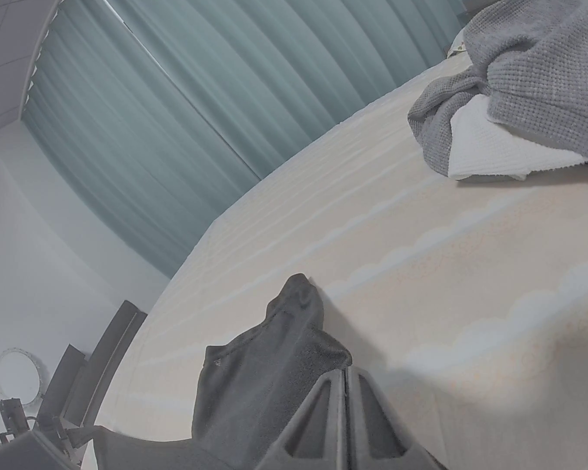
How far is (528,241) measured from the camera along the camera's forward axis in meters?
0.082

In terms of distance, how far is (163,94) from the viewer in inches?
53.01

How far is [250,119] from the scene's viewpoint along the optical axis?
1.350m

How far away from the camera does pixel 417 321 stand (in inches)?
4.08

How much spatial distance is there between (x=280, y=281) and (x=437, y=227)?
168mm

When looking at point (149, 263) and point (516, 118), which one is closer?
point (516, 118)

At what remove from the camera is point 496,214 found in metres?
0.109

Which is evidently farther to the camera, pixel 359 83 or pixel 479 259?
pixel 359 83

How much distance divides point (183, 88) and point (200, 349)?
1.623 meters

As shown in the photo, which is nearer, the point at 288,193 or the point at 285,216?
the point at 285,216

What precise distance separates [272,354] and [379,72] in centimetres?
141.1

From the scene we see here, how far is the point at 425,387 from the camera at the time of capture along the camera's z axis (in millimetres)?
77

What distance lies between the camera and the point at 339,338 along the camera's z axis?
0.133 meters

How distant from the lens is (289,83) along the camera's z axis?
3.888 feet

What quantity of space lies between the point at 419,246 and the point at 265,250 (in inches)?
9.96

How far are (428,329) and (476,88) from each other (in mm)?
225

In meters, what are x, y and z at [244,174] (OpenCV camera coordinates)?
(-0.352, -0.419, 1.582)

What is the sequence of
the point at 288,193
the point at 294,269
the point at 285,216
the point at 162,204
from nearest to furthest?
the point at 294,269, the point at 285,216, the point at 288,193, the point at 162,204

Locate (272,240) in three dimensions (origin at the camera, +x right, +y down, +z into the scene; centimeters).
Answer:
(-3.4, 0.9, 36.6)

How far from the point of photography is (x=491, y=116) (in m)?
0.106

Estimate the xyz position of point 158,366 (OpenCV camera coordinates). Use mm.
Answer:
(-264, 236, 361)

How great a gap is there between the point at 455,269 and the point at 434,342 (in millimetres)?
46

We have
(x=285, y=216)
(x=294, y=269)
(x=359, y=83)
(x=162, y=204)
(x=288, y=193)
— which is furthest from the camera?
(x=162, y=204)
